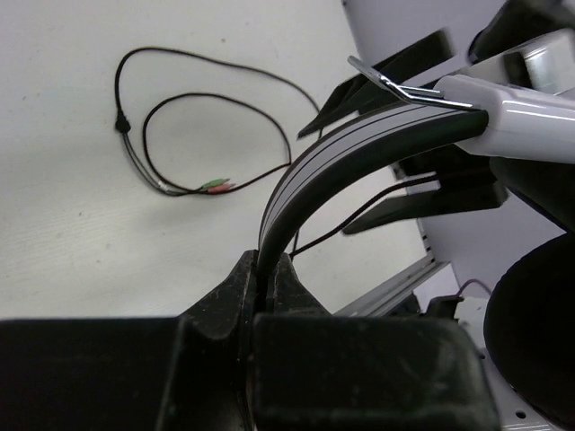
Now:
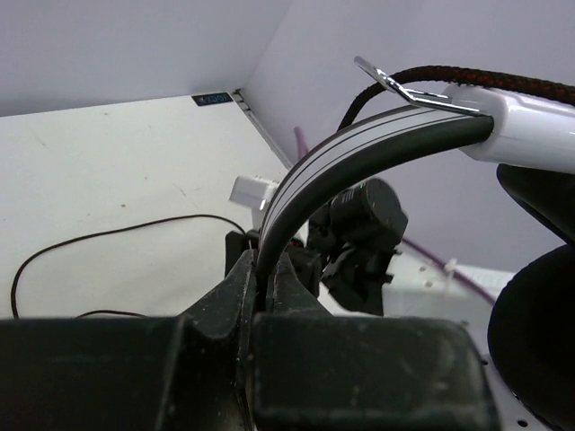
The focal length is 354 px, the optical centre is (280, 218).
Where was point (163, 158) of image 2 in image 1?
[265, 12]
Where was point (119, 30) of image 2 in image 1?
out of view
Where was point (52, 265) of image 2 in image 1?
[154, 67]
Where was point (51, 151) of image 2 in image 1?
out of view
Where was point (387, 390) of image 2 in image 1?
on the gripper
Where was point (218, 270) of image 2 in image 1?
[293, 139]
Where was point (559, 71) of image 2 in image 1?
out of view
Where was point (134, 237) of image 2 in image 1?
[228, 75]
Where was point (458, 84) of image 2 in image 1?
moved
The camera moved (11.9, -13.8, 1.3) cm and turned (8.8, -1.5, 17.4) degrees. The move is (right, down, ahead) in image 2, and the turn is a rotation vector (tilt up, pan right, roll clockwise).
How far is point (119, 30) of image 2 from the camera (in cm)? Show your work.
Same point in image 1: out of view, so can't triangulate
Estimated depth ≈ 57.3 cm
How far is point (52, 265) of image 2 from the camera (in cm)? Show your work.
Same point in image 1: (154, 67)
Lens distortion: small
Without the rotation = (154, 67) rotated by (-8.8, 1.5, -17.4) degrees = (140, 168)
Parallax in y = 168 - 265 = -97 px
Pixels from centre = 168 - 218 = -50 px
Depth = (focal length · move down - pixels from centre · move ahead) / parallax = (354 · (-13.8) - (-50) · 1.3) / (-97) = (-4885.2 - (-65)) / (-97) = -4820.2 / (-97) = 49.7 cm
